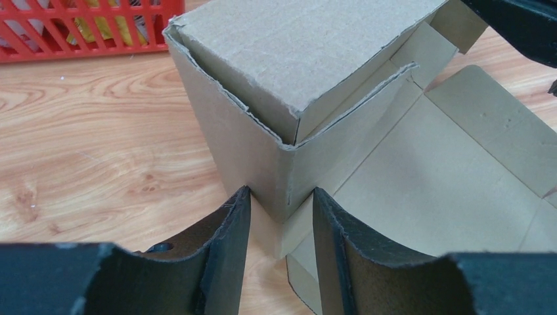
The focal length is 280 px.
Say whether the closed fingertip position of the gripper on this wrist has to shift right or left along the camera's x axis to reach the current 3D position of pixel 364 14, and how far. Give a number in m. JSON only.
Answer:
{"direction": "right", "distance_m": 0.032}

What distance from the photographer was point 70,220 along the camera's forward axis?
8.83 inches

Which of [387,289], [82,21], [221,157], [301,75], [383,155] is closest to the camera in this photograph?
[387,289]

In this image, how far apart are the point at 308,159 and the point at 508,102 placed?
35.4 cm

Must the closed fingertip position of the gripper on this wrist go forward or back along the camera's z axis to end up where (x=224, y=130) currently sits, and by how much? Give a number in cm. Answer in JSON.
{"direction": "back", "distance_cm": 2.9}

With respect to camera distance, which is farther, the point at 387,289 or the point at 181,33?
the point at 181,33

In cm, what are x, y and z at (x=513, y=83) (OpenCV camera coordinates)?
(31.2, -10.4, 38.0)

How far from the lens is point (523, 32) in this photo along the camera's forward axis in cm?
12.5

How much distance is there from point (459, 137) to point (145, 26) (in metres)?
0.346

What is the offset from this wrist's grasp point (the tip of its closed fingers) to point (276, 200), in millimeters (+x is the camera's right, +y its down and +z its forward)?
(-2, 1, -19)

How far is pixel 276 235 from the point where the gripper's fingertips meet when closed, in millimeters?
41

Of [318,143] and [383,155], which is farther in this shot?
[383,155]

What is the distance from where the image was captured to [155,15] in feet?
0.776

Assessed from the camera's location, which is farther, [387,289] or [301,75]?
[301,75]

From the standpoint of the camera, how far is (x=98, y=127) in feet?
0.829

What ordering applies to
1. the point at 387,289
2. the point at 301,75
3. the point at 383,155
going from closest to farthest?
the point at 387,289 → the point at 301,75 → the point at 383,155

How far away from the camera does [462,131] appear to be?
0.328 m

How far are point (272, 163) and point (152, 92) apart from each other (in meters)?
0.220

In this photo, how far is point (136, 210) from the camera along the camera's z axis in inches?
9.31

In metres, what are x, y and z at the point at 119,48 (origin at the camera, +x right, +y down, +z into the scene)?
(-0.152, -0.103, 0.260)

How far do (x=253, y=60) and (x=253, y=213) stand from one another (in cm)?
11.7

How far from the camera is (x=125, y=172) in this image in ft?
0.803

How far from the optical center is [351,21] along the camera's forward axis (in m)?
0.104

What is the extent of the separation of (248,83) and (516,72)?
1.506ft

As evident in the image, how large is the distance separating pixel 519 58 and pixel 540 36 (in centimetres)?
37.0

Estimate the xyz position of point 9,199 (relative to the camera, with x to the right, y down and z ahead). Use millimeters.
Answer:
(-216, 31, 221)

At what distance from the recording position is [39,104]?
0.249 m
